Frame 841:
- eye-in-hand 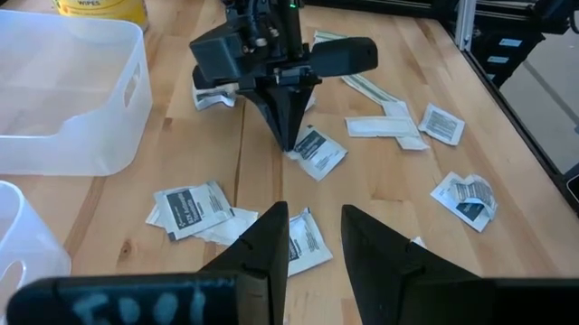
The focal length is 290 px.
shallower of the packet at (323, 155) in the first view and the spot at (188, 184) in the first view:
the spot at (188, 184) in the first view
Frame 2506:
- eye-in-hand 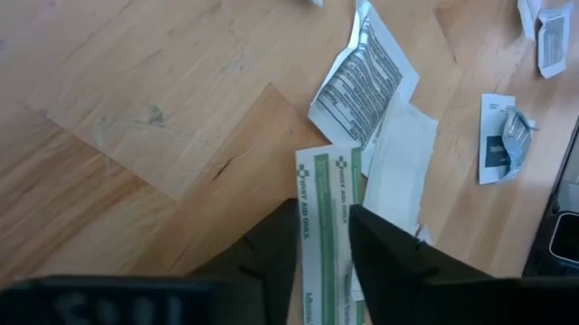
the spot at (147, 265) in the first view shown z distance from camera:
22.9 cm
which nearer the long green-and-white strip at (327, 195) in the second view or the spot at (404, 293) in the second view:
the spot at (404, 293) in the second view
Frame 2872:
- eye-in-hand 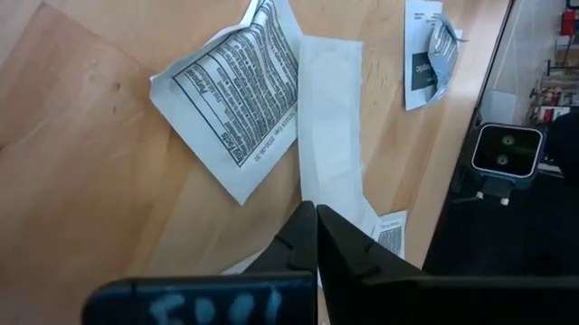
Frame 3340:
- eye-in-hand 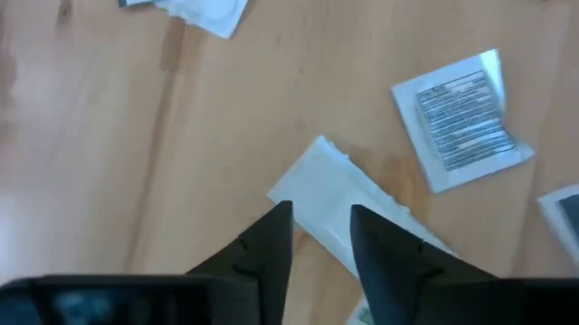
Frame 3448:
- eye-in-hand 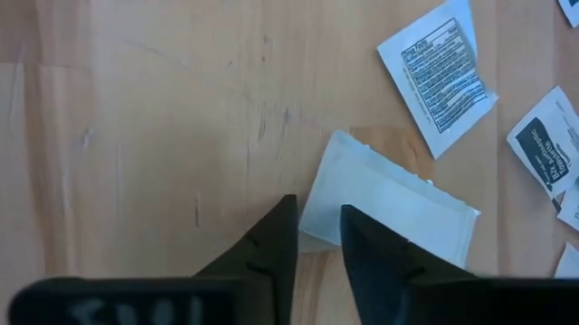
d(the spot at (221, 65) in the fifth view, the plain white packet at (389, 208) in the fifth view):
8.5 cm
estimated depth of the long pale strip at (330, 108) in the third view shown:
11.7 cm
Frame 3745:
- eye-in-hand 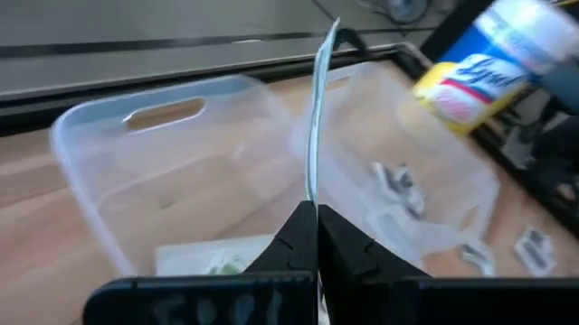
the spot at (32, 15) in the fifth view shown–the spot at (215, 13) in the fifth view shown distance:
4.8 cm
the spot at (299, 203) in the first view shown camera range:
28.1 cm
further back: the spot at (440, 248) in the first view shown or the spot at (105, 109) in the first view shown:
the spot at (440, 248) in the first view shown
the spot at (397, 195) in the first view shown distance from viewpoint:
30.1 cm
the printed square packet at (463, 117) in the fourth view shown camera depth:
14.0 cm
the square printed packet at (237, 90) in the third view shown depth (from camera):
8.6 cm
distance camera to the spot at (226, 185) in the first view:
28.4 cm
